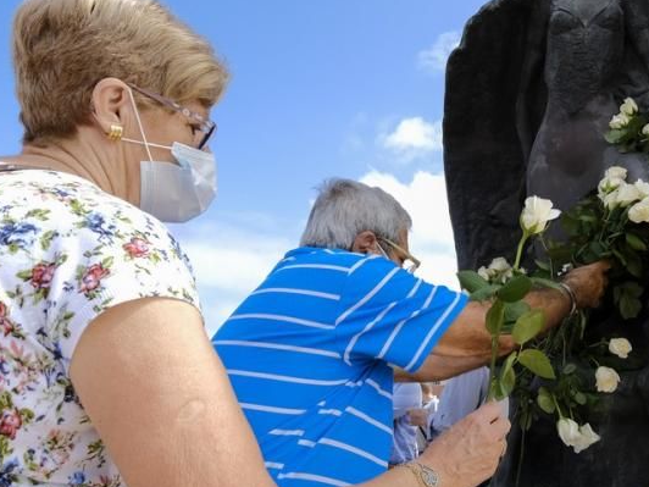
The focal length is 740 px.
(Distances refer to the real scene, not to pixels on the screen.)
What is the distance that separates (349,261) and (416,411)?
360cm

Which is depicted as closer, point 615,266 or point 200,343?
point 200,343

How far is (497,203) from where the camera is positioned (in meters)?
3.29

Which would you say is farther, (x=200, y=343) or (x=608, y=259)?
(x=608, y=259)

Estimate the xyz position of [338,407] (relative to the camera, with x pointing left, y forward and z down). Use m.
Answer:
(-0.03, 1.64, 0.36)

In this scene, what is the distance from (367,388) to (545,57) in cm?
178

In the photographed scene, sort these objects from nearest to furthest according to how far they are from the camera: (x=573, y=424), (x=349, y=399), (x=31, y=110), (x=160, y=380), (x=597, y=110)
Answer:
(x=160, y=380)
(x=31, y=110)
(x=349, y=399)
(x=573, y=424)
(x=597, y=110)

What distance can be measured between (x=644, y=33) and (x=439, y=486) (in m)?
2.09

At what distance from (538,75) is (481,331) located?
1.65 meters

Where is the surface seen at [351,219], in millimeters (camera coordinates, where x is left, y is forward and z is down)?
(-85, 2219, -71)

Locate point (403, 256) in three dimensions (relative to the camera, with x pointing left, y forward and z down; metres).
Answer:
(-0.25, 2.30, 0.04)

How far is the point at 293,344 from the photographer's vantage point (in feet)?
5.48

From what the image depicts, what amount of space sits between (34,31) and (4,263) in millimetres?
516

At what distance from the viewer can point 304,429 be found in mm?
1594

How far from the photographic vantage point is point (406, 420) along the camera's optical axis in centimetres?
515

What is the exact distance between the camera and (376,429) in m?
1.67

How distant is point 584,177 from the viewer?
8.51 feet

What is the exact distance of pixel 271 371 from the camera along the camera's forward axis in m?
1.64

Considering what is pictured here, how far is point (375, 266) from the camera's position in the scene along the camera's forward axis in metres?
1.70

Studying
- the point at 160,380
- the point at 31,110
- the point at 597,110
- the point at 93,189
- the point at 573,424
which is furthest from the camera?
the point at 597,110

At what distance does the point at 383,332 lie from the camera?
1650mm

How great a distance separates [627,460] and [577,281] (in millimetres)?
583
